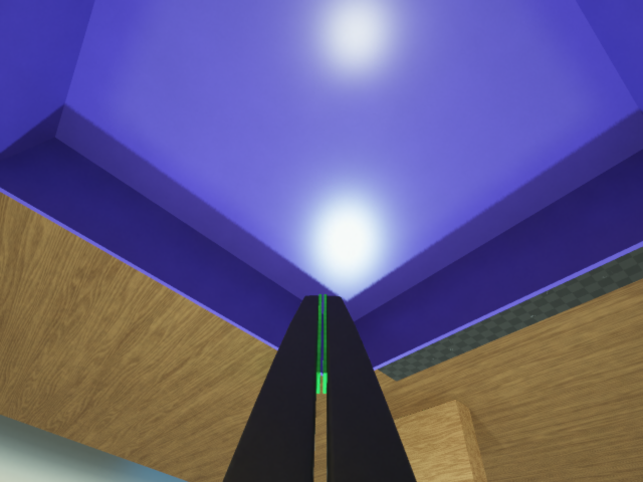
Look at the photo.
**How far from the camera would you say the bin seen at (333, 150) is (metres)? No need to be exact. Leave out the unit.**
0.23

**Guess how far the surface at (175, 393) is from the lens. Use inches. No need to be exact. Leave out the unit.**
93

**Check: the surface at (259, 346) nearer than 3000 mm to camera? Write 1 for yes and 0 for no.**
1

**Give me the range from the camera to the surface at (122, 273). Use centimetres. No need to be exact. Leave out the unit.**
160

